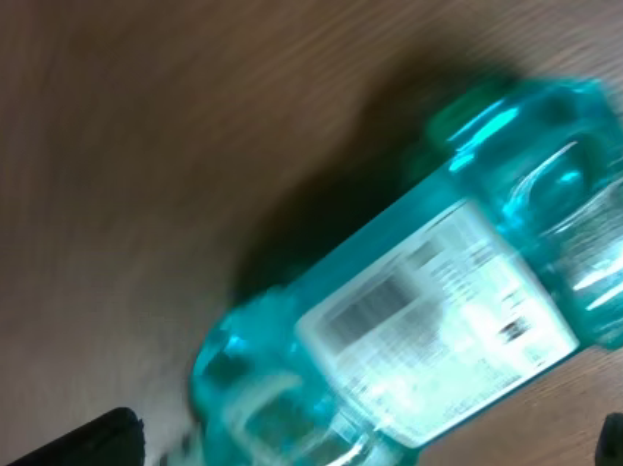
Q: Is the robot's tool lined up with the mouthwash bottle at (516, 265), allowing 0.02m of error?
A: no
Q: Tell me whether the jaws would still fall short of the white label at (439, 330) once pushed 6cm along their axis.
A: no
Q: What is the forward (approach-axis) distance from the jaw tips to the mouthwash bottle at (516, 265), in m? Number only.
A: 0.035
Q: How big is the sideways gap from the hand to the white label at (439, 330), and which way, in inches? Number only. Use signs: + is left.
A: -0.7
